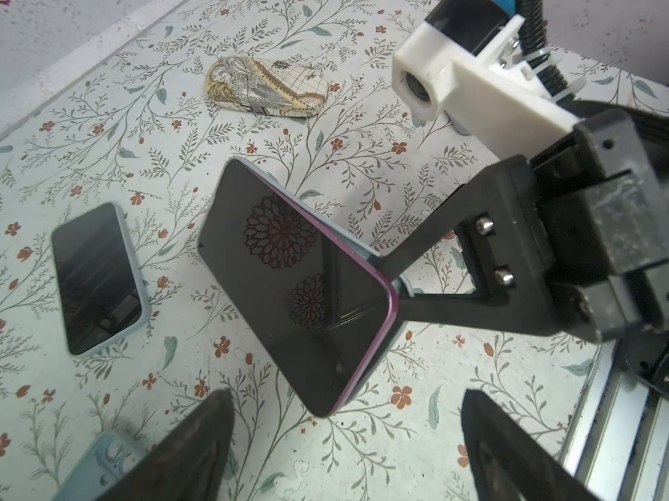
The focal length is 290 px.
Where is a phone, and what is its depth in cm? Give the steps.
Position in the image: (104, 302)
Edges: (58, 289), (137, 266)
Span in the image = √((137 − 58)² + (289 − 266)²) = 82 px
Actual span ≈ 7.8 cm
Depth = focal length × actual span ÷ span in the image = 290 × 7.8 ÷ 82 = 27.6 cm
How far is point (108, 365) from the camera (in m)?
0.27
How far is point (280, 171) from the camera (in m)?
0.34
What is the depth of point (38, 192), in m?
0.35
